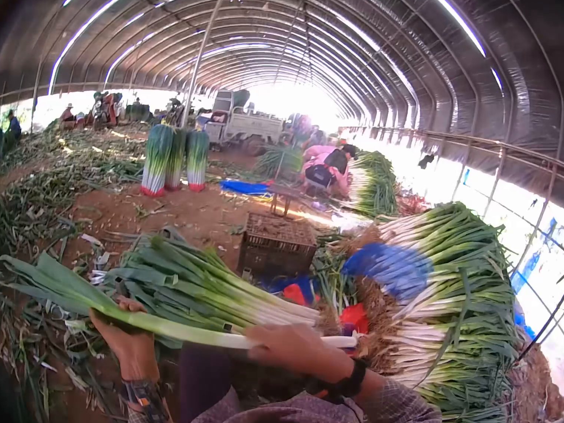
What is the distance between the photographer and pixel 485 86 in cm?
211.8

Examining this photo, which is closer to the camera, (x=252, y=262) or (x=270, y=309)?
(x=270, y=309)

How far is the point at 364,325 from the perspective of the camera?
1.00 m

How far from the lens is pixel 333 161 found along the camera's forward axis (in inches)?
109.45

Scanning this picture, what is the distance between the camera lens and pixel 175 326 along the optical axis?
0.964ft

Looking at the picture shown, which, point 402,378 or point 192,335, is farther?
point 402,378

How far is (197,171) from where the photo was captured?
227.5 centimetres

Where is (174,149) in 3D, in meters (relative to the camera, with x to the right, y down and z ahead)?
(-1.042, -0.603, 1.973)

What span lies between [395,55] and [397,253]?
5516 millimetres

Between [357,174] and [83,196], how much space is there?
3431 mm

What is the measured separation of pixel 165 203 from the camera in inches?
74.22

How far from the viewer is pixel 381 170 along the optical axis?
3347mm

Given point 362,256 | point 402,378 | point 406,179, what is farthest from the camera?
point 406,179

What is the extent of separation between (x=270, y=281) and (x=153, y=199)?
4.345 feet

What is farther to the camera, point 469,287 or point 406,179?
point 406,179

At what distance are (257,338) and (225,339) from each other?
0.165 feet

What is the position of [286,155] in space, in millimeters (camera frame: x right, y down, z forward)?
(58, -789, 3175)

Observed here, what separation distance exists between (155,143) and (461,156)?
4.65 metres

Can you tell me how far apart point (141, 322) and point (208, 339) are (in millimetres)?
111

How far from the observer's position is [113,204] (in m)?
1.50

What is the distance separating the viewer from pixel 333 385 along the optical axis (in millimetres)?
274

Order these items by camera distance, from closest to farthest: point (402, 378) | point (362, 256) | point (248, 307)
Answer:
point (248, 307), point (402, 378), point (362, 256)

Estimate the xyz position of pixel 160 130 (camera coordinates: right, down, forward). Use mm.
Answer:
(-1054, -702, 1673)
